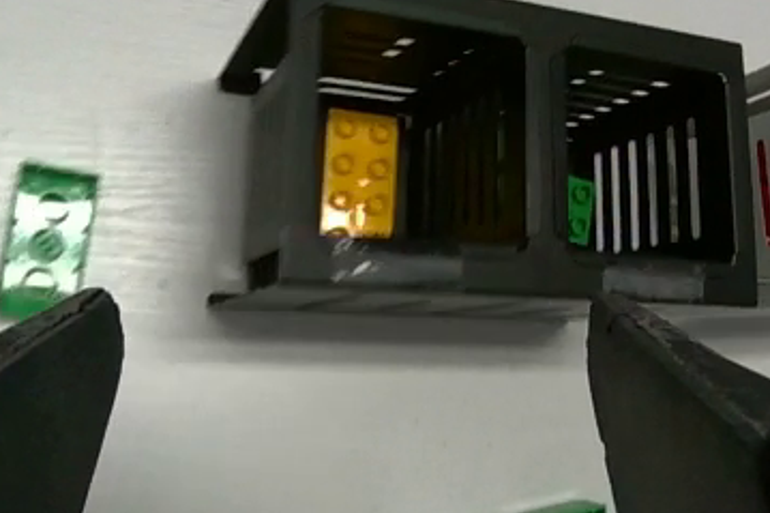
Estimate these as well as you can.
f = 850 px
Prompt: Choose right or left: where is the green lego at (56, 198) relative to the gripper jaws in the photo?
(A) right
(B) left
Response: B

Prompt: If the robot picked up the black container at (513, 99), would it need to carry it left or right to reach the green lego at (56, 198)?
(A) left
(B) right
Response: A

Prompt: Which direction, right or left, would a robot push the yellow brick at (361, 142) to get it to the green lego at (56, 198)?
(A) left
(B) right
Response: A

Prompt: Moving the green lego at (56, 198) toward the black container at (513, 99): up or down, as seen in the picture?
(A) down
(B) up
Response: B

